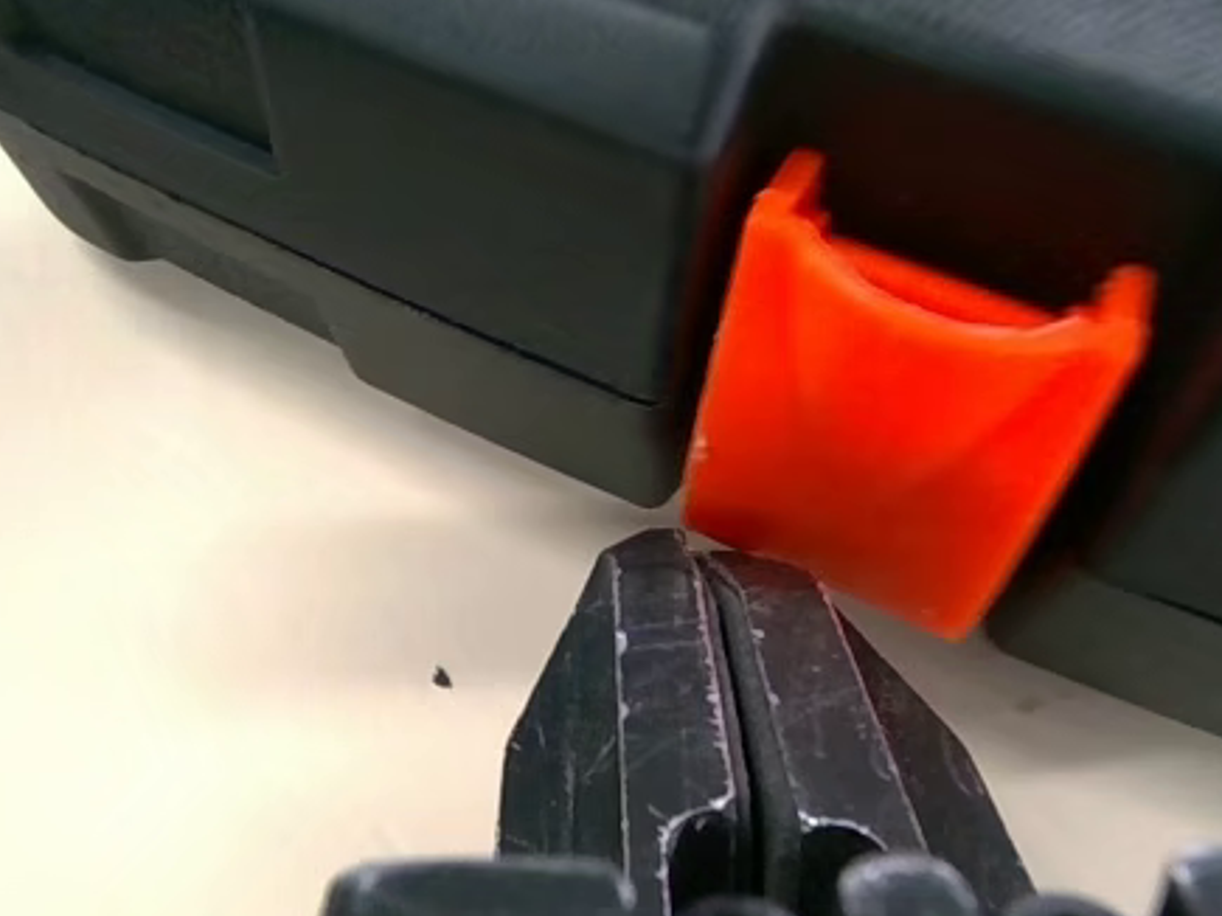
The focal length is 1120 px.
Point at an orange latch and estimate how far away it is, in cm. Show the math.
Pixel: (900, 420)
Edges: (716, 338), (1077, 463)
Apparent size = √((1077 - 716)² + (463 - 338)²) = 382 px
True size ≈ 2.5 cm
Depth = focal length · true size / apparent size = 1120 · 2.5 / 382 = 7.3 cm
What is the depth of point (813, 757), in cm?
6.3
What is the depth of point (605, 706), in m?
0.07
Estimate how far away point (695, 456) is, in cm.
8.7
